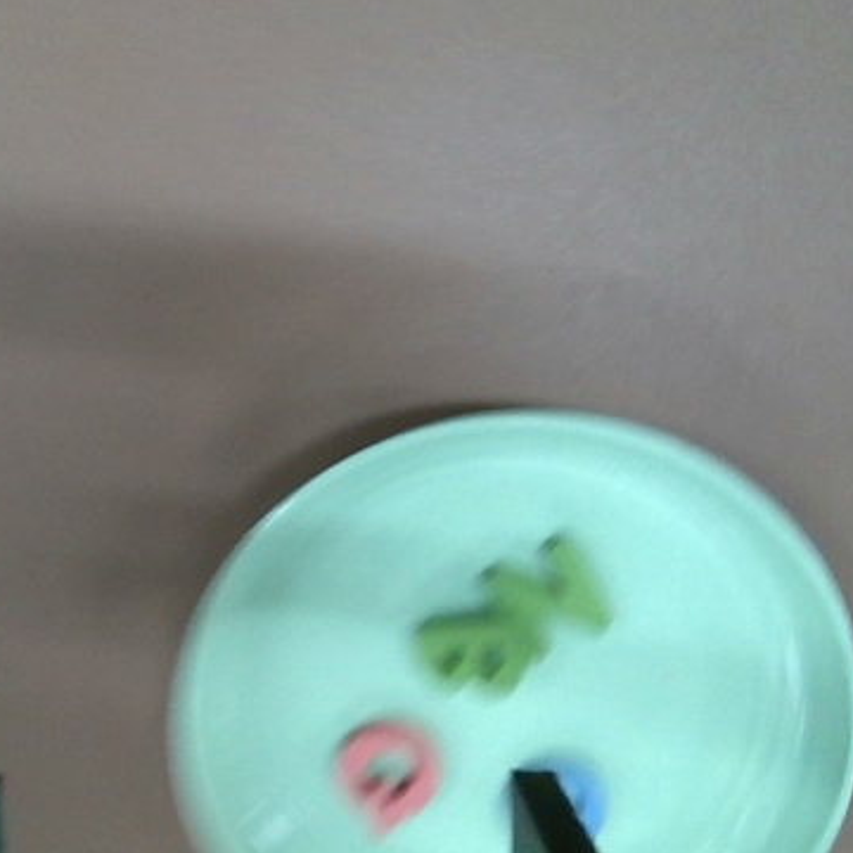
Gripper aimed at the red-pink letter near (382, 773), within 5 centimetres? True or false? False.
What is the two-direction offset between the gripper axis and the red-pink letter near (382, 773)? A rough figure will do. Right 3 centimetres; down 6 centimetres.
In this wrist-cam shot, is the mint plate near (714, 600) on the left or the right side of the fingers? Right.
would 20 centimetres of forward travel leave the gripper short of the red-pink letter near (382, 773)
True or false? False.
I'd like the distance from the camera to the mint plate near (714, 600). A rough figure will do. About 28 centimetres.
